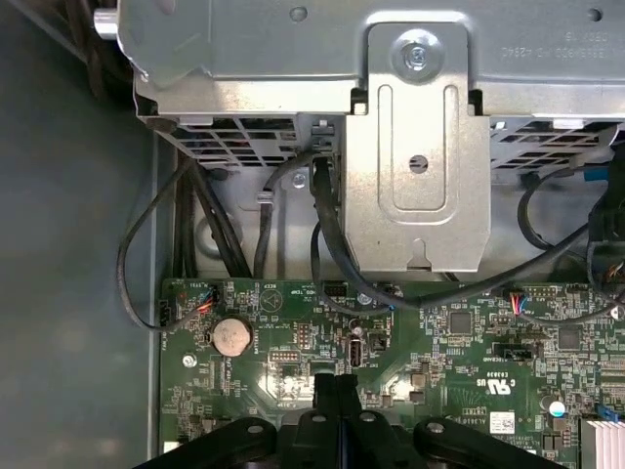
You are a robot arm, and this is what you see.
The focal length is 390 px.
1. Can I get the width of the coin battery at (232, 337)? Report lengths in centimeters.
Approximately 2.0 cm.
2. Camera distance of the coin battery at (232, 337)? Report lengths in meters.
Approximately 0.203 m.
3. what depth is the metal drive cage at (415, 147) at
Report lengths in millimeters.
Approximately 129 mm.
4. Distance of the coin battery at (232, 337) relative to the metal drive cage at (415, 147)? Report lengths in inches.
Approximately 5.3 in.
